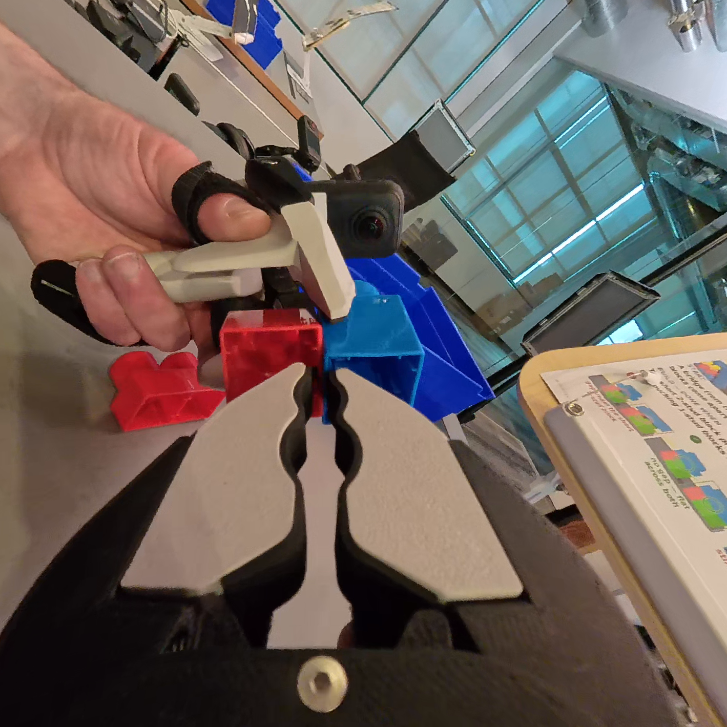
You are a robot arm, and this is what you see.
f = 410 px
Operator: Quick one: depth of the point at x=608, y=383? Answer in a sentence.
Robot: The point at x=608, y=383 sits about 333 mm away.
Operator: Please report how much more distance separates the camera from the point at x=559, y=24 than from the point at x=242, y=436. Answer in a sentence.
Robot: It's 4609 mm farther away.
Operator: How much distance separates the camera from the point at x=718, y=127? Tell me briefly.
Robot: About 3255 mm from the camera.
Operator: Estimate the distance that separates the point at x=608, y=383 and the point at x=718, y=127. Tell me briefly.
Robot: 3981 mm
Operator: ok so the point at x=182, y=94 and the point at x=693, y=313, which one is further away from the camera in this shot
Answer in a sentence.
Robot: The farther one is the point at x=693, y=313.
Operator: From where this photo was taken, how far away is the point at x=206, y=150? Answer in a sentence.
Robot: The point at x=206, y=150 sits about 570 mm away.
